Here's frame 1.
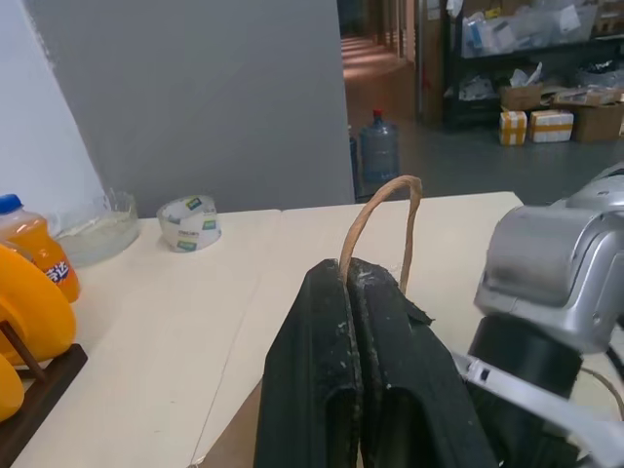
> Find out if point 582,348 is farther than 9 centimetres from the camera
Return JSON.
{"value": true}
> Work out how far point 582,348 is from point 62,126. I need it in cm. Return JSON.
{"value_cm": 82.0}
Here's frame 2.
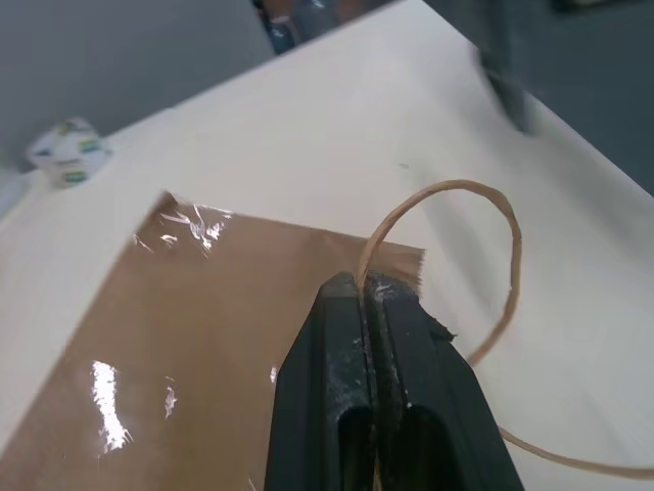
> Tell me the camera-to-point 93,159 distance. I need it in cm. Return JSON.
{"value_cm": 54.2}
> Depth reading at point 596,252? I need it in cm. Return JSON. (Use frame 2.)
{"value_cm": 20.3}
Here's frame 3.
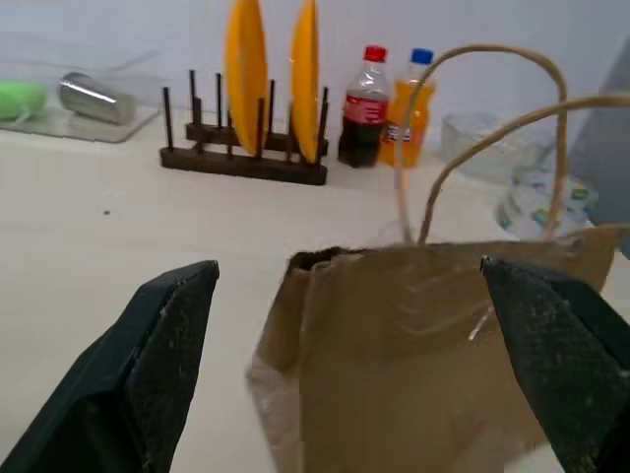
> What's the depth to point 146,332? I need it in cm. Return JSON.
{"value_cm": 6.6}
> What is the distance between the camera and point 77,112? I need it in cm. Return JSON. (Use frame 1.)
{"value_cm": 71.0}
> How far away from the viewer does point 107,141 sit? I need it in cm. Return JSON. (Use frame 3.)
{"value_cm": 52.0}
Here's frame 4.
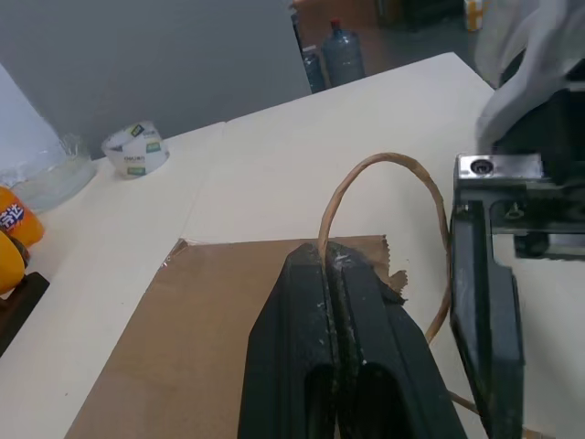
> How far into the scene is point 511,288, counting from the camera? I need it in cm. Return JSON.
{"value_cm": 9.9}
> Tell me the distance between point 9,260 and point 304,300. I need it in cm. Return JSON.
{"value_cm": 41.0}
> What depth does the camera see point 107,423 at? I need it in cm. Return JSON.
{"value_cm": 24.0}
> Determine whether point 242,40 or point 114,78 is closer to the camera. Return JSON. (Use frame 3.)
{"value": "point 242,40"}
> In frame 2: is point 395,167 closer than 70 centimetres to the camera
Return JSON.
{"value": true}
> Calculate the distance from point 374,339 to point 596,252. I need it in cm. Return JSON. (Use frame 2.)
{"value_cm": 18.7}
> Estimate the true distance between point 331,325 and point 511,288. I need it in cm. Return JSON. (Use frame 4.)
{"value_cm": 6.4}
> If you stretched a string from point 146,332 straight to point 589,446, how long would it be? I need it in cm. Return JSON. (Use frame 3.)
{"value_cm": 7.8}
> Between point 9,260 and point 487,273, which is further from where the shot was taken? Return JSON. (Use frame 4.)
{"value": "point 9,260"}
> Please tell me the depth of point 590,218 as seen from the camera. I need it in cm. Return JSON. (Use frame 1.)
{"value_cm": 17.1}
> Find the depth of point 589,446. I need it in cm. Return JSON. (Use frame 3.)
{"value_cm": 6.6}
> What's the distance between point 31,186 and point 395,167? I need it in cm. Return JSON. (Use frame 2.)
{"value_cm": 59.1}
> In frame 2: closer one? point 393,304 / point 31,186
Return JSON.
{"value": "point 393,304"}
